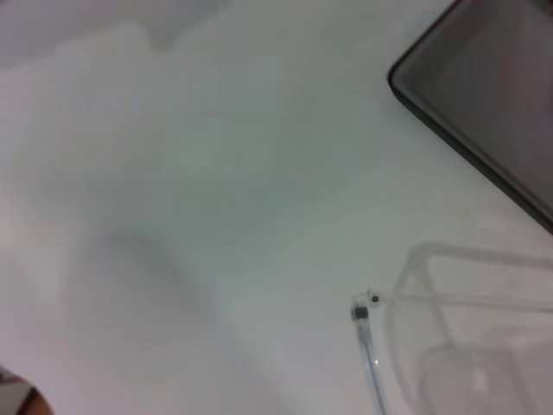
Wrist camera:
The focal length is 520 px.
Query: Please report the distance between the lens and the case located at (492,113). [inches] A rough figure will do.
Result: Around 9 in.
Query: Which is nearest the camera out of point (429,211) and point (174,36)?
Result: Point (429,211) is closest.
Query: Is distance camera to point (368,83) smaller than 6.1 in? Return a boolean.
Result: False
